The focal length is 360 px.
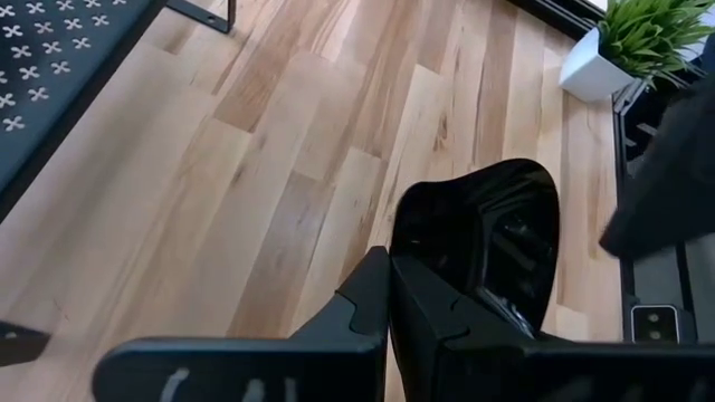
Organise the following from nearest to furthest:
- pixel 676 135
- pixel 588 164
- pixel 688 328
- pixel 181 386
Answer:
pixel 181 386
pixel 676 135
pixel 688 328
pixel 588 164

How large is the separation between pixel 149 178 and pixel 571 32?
0.62 meters

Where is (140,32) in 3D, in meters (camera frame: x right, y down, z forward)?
(-0.114, -0.089, 0.186)

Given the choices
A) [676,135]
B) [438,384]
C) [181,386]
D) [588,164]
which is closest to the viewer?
[181,386]

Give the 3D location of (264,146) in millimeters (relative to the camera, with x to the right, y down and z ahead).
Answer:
(-87, -52, 330)

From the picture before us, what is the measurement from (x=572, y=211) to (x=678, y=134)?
357 mm

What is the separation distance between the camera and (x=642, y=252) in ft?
0.43

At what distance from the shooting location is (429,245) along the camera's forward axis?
122 millimetres

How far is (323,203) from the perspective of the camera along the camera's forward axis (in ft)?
1.09

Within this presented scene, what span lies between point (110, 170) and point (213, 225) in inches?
3.48

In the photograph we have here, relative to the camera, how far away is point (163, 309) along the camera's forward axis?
261mm

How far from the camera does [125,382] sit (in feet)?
0.12

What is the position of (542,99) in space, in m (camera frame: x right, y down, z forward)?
(0.250, -0.143, 0.493)

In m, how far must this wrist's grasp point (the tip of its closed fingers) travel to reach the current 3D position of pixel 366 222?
0.23

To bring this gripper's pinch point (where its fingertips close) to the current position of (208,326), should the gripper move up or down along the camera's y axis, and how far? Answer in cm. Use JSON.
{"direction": "down", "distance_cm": 7.2}

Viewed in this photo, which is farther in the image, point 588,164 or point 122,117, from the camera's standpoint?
point 588,164

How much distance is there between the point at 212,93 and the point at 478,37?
1.179ft

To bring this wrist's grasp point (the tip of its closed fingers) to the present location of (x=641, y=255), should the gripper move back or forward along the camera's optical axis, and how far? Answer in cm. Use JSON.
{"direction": "forward", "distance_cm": 2.3}

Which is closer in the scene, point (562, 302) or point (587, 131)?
point (562, 302)

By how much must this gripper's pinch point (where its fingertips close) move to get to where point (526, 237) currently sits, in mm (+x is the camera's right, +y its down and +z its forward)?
(50, -7, 20)

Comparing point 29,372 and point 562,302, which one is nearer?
point 29,372

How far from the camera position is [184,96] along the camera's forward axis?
319mm

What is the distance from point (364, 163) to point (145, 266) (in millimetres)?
208

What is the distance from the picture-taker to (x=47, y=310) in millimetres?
237

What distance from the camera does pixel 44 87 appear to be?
15.5 cm

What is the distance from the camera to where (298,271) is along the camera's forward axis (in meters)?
0.30

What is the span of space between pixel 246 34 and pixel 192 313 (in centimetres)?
27.0
